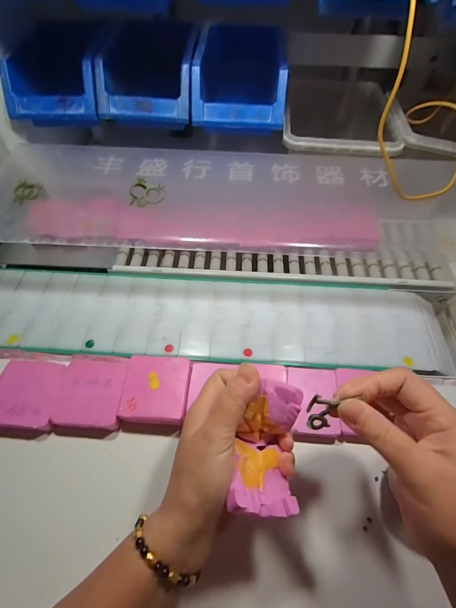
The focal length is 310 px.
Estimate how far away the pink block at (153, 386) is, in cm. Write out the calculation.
Endpoints: (122, 390), (187, 390)
Real size ≈ 7.0 cm
Size in the image = 187 − 122 = 65 px
Distance = focal length × real size ÷ size in the image = 310 × 7.0 ÷ 65 = 33.4 cm
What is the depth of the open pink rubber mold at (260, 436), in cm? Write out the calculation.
Endpoints: (266, 378), (262, 517)
Real size ≈ 10.6 cm
Size in the image = √((266 − 262)² + (517 − 378)²) = 139 px
Distance = focal length × real size ÷ size in the image = 310 × 10.6 ÷ 139 = 23.6 cm
